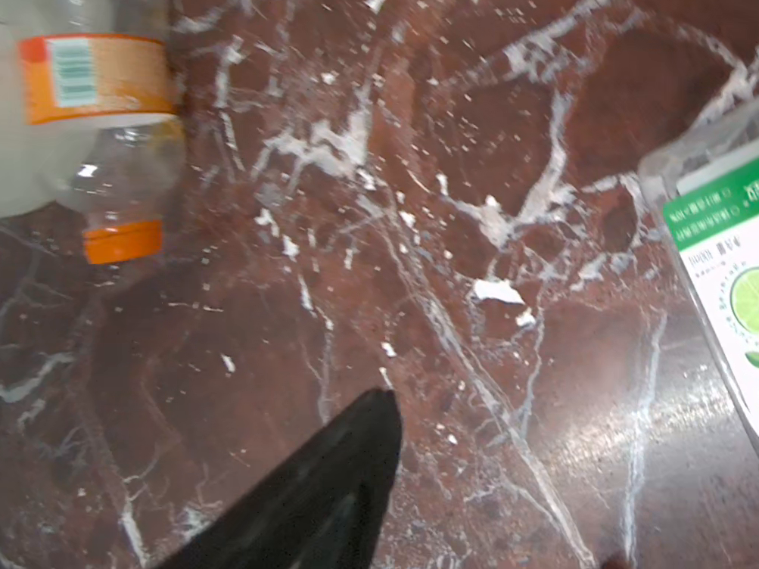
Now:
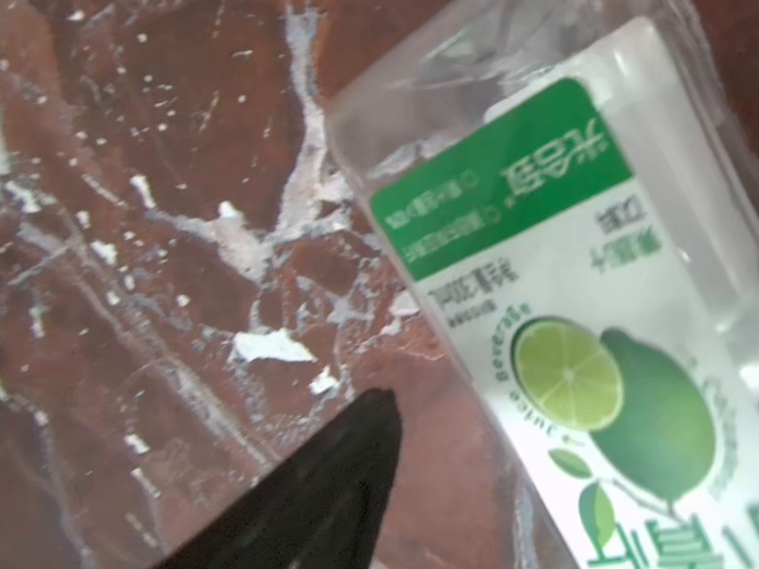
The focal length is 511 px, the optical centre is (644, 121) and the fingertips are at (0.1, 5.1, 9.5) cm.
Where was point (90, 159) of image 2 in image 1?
[416, 162]
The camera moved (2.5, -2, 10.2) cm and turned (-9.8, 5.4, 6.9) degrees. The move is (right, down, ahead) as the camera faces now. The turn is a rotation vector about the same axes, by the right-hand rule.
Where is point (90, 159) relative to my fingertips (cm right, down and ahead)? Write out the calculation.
Match in image 1: (416, 162)
Lens distortion: small
Without the rotation = (416, 162) rotated by (9.8, -5.4, -6.9) degrees = (358, 106)
Parallax in x = 358 - 90 = 268 px
Pixels from centre = 358 - 644 = -286 px
Depth = (focal length * move right - pixels from centre * move ahead) / parallax = (511 * 2.5 - (-286) * 10.2) / 268 = (1277.5 - (-2917.2)) / 268 = 4194.7 / 268 = 15.7 cm
Right of the camera = (x - centre x) * depth / focal length = (90 - 644) * 15.7 / 511 = -17.0 cm
Down from the camera = (y - centre y) * depth / focal length = (159 - 121) * 15.7 / 511 = 1.2 cm
From the fingertips = (right, down, depth) - fingertips = (-17.0, 1.2, 15.7) - (0.1, 5.1, 9.5) = (-17.1, -3.9, 6.2) cm
Would the fingertips close on that exact spot? no
